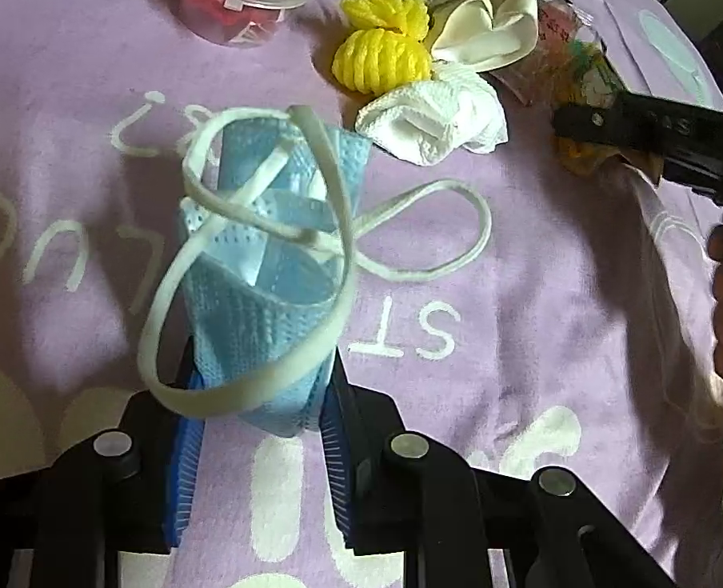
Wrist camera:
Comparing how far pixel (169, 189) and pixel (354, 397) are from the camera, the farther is pixel (169, 189).
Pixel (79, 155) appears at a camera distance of 5.1 inches.
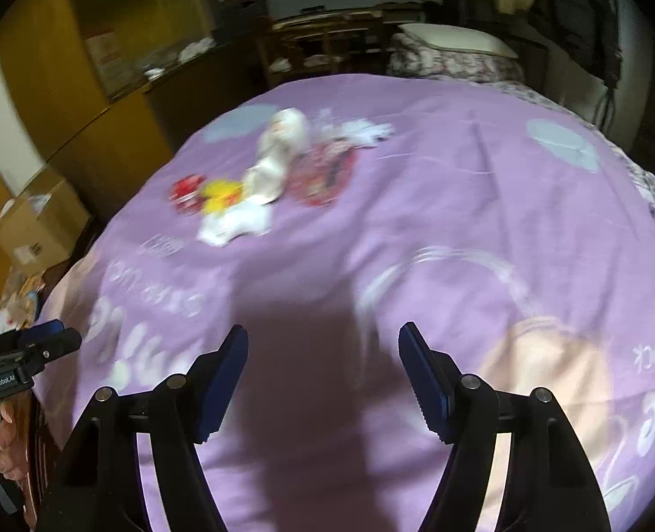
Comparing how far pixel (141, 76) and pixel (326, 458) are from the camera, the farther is pixel (141, 76).
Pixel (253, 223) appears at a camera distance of 9.5 inches.
